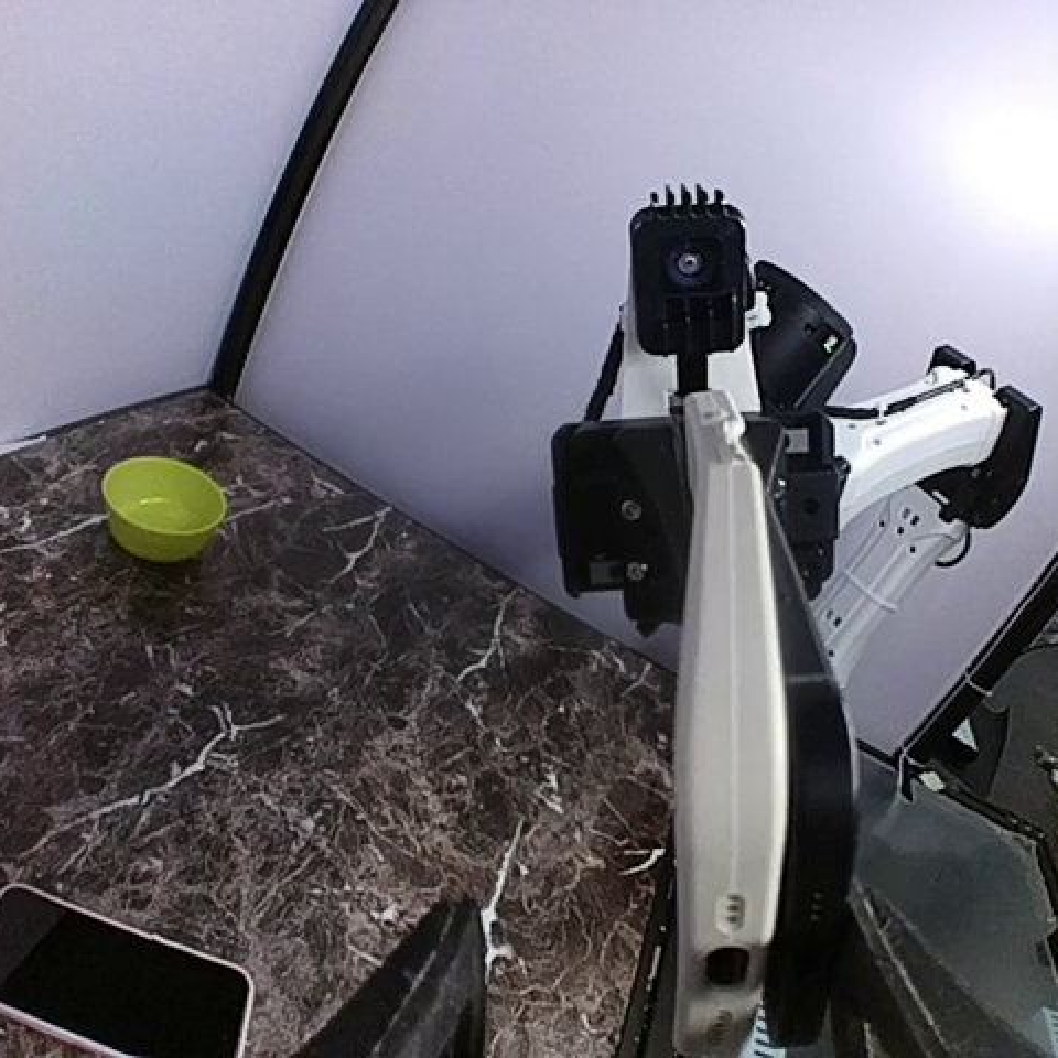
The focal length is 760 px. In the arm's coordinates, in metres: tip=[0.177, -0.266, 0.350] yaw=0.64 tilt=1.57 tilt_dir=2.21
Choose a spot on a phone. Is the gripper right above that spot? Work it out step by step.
Phone: at (93, 981)
Spot straight below the gripper: (659, 932)
Error right in the picture ≈ -0.141 m
Error up in the picture ≈ 0.085 m, after correcting for the viewing angle (in raw pixels, the point is below the landing spot)
Picture right, in the arm's axes = (cos(yaw), sin(yaw)) = (cos(0.64), sin(0.64)) = (0.802, 0.597)
Picture up, in the arm's axes = (-sin(yaw), cos(yaw)) = (-0.597, 0.802)
Move = error right × picture right + error up × picture up = -0.141 × (0.802, 0.597) + 0.085 × (-0.597, 0.802) = (-0.164, -0.016) m
Target = tip + move = (0.177, -0.266) + (-0.164, -0.016) = (0.013, -0.282) m
Length of the move = √((-0.164)² + (-0.016)²) = 0.165 m
Lined up (within 0.02 m)? 0.165 ≥ 0.02, so no
